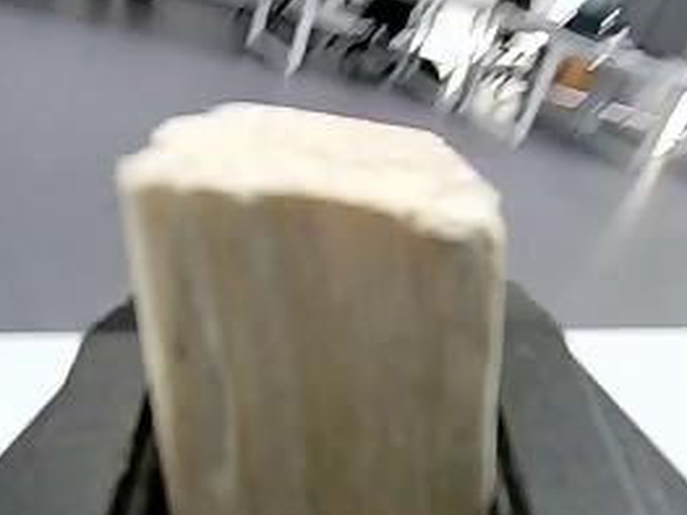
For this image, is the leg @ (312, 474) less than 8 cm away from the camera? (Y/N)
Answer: Y.
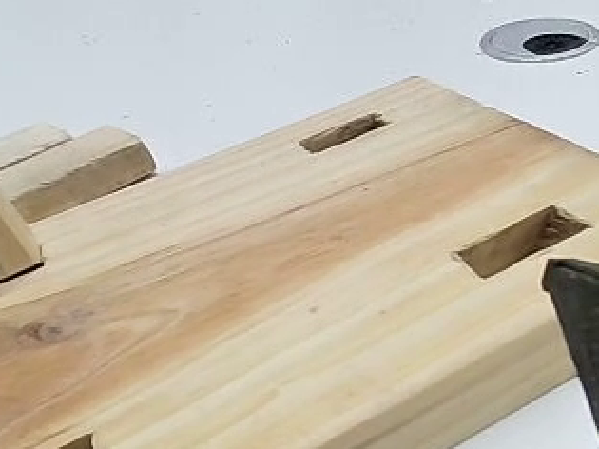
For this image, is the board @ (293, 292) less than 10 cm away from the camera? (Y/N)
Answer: N.
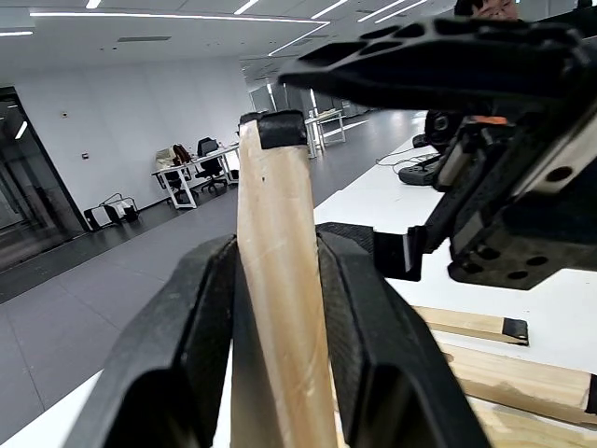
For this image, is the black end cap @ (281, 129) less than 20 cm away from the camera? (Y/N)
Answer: Y.
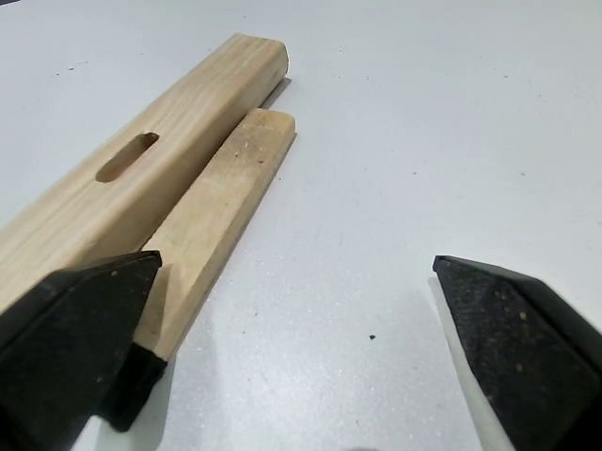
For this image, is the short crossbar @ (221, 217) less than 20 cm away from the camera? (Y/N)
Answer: Y.
